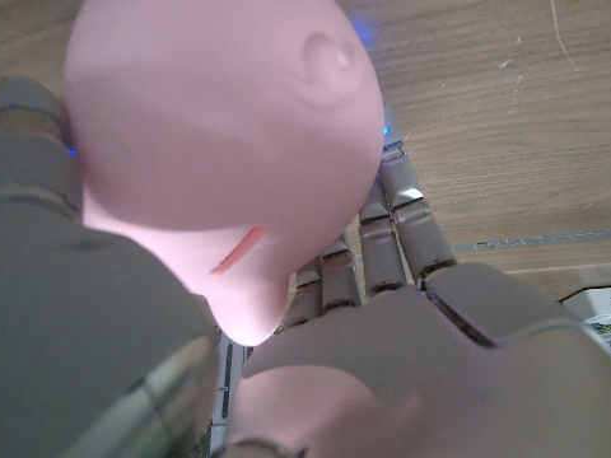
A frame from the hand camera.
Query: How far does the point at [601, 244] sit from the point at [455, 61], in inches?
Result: 11.3 inches.
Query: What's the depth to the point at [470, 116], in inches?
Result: 6.3 inches.
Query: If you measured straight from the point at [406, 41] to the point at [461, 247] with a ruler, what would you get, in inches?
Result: 7.7 inches.
